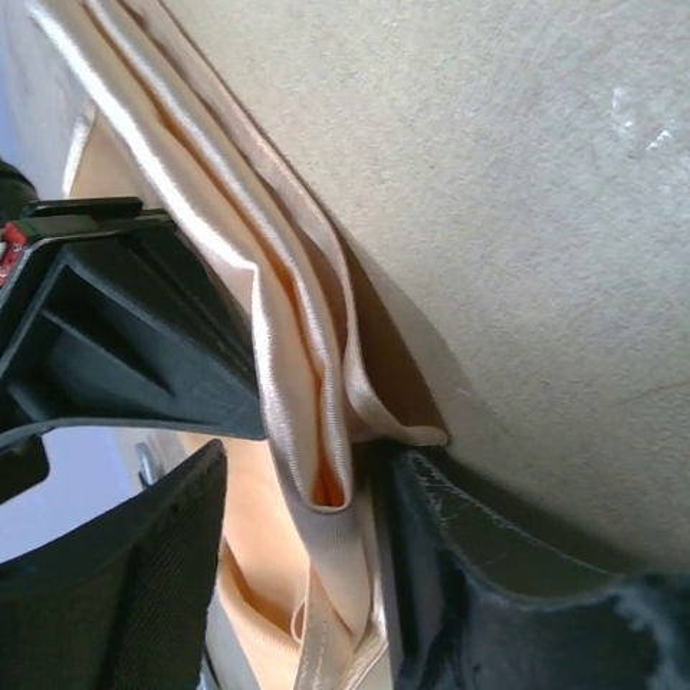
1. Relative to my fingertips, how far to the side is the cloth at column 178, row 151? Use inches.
left 1.4 in
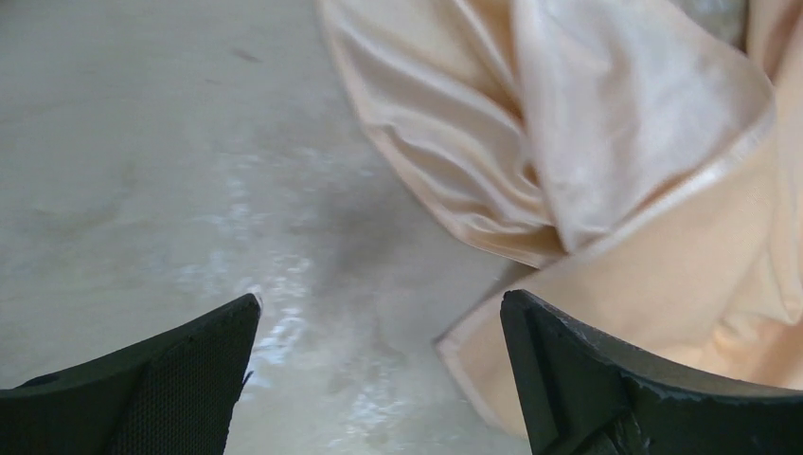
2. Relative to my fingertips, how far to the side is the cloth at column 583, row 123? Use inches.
right 3.7 in
